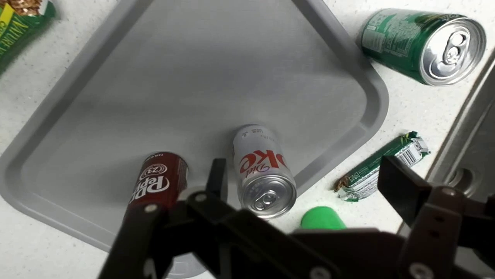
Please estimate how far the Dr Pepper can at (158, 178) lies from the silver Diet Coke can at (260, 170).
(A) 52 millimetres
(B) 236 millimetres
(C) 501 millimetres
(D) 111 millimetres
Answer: D
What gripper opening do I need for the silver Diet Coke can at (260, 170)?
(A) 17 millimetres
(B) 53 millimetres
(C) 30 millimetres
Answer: B
